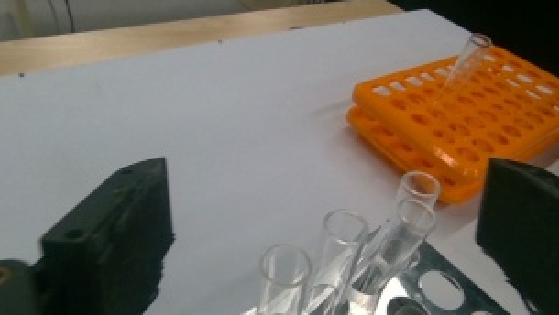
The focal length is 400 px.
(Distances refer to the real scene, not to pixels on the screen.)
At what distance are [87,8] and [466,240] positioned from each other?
1988mm

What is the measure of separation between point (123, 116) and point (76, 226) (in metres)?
0.280

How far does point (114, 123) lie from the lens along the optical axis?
320 millimetres

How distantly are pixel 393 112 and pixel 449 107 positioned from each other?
2.57 inches

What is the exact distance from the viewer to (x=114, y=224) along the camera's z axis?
0.235 ft

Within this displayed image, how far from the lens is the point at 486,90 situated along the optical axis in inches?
14.82

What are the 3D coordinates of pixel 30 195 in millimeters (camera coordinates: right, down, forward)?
(-160, 24, 253)

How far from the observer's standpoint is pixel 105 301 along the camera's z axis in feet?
0.220

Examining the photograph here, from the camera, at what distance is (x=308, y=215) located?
281mm

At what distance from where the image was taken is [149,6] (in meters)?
1.966

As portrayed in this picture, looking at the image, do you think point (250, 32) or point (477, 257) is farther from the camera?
point (250, 32)

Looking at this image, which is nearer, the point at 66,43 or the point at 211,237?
the point at 211,237

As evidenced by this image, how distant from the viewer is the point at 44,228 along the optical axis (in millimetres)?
236

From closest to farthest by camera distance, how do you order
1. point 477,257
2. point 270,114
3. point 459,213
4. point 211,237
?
point 211,237 → point 477,257 → point 459,213 → point 270,114

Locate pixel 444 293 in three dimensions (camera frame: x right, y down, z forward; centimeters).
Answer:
(6.9, 5.7, 16.2)

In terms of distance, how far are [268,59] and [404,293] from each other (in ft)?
1.101

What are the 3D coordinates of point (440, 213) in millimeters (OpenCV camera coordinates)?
(126, 44, 306)

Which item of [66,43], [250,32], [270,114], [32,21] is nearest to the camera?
[270,114]

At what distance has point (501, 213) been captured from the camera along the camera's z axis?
0.091 m

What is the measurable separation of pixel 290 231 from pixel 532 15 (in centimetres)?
115.7

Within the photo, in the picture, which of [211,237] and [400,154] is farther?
[400,154]

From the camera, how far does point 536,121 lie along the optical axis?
344 mm

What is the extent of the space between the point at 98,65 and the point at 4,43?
4.81 inches
